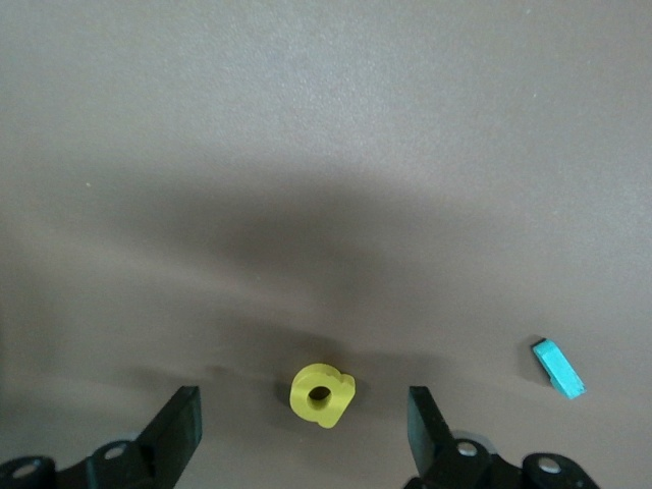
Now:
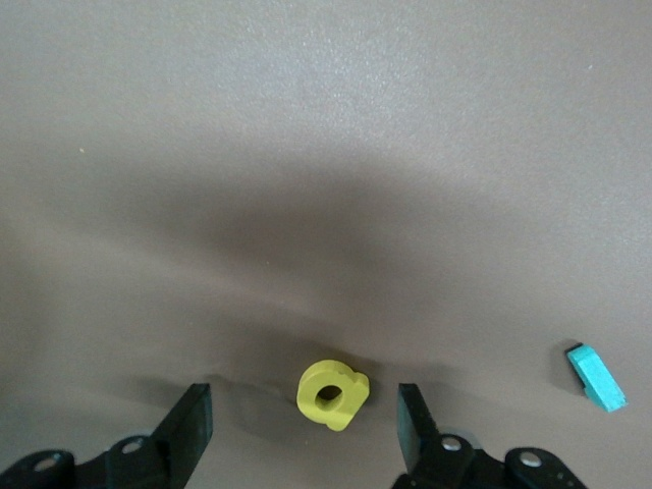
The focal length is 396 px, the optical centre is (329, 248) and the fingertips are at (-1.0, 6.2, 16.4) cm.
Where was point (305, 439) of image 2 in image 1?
[298, 435]
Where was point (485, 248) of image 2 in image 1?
[454, 255]
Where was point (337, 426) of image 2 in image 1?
[327, 423]
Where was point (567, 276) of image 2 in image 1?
[529, 279]
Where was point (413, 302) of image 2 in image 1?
[393, 304]
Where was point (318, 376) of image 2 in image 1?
[308, 379]
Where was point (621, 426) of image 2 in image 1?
[583, 411]
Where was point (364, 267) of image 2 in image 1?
[349, 272]
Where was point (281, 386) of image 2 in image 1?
[275, 380]
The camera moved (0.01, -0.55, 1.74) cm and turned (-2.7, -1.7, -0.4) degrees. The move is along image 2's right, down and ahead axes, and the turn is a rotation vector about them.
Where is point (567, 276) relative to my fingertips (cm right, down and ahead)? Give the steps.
In image 1: (529, 279)
Lens distortion: small
Without the rotation = (529, 279) rotated by (2.7, 1.7, 0.4) degrees = (543, 262)
Disparity in x = 543 - 567 = -24 px
Pixels from centre = 543 - 329 = 214 px
Depth = (focal length × move right - pixels from centre × move ahead) / disparity = (396 × 0.01 - 214 × 1.74) / (-24) = (3.96 - 372.36) / (-24) = -368.4 / (-24) = 15.3 cm
Right of the camera = (x - centre x) × depth / focal length = (567 - 329) × 15.3 / 396 = 9.2 cm
Down from the camera = (y - centre y) × depth / focal length = (276 - 248) × 15.3 / 396 = 1.1 cm
From the fingertips = (right, down, depth) - fingertips = (9.2, 1.1, 15.3) - (-1.0, 6.2, 16.4) = (10.2, -5.1, -1.1) cm
Between the fingers? no
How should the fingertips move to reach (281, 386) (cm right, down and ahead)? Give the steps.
In image 1: (275, 380)
Lens distortion: small
Without the rotation = (275, 380) rotated by (2.7, 1.7, 0.4) degrees = (287, 359)
Disparity in y = 359 - 386 = -27 px
Pixels from centre = 359 - 248 = 111 px
Depth = (focal length × move down - pixels from centre × move ahead) / disparity = (396 × (-0.55) - 111 × 1.74) / (-27) = (-217.8 - 193.14) / (-27) = -410.94 / (-27) = 15.2 cm
Right of the camera = (x - centre x) × depth / focal length = (281 - 329) × 15.2 / 396 = -1.8 cm
Down from the camera = (y - centre y) × depth / focal length = (386 - 248) × 15.2 / 396 = 5.3 cm
From the fingertips = (right, down, depth) - fingertips = (-1.8, 5.3, 15.2) - (-1.0, 6.2, 16.4) = (-0.8, -0.9, -1.2) cm
Between the fingers? maybe
